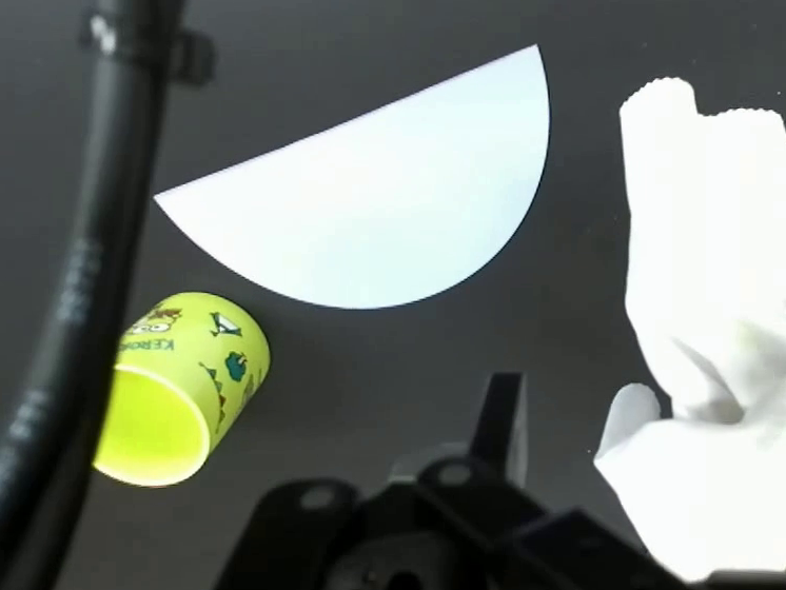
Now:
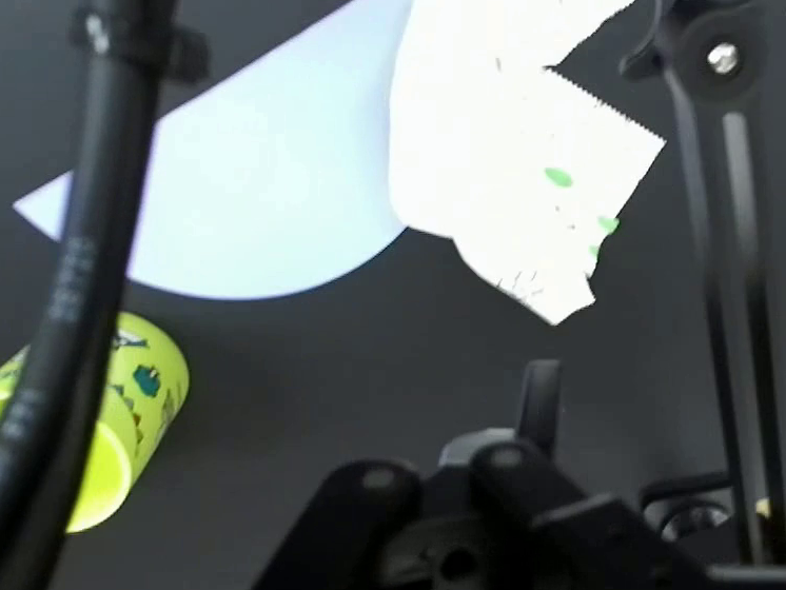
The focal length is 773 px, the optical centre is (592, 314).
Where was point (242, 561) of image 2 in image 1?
hidden
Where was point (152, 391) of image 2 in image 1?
[238, 376]
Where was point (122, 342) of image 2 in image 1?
[221, 330]
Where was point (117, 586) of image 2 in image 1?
[179, 528]
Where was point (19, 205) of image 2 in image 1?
[159, 200]
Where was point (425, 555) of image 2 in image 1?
on the gripper
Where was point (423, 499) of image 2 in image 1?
on the gripper
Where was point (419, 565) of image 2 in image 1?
on the gripper
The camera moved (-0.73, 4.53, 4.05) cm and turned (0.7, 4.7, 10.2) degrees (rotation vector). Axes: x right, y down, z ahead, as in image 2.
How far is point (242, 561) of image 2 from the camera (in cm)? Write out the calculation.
In image 1: hidden, so can't triangulate
Estimated depth ~ 54.0 cm
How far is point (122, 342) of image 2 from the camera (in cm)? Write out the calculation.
In image 1: (221, 330)
Lens distortion: small
Corrected for the turn = (221, 330) rotated by (-0.7, -4.7, -10.2) degrees = (150, 415)
Disparity in y = 415 - 342 = 73 px
Pixels from centre = 415 - 314 = 101 px
Depth = (focal length * move down - pixels from centre * move ahead) / disparity = (773 * 4.53 - 101 * 4.05) / 73 = (3501.69 - 409.05) / 73 = 3092.64 / 73 = 42.4 cm
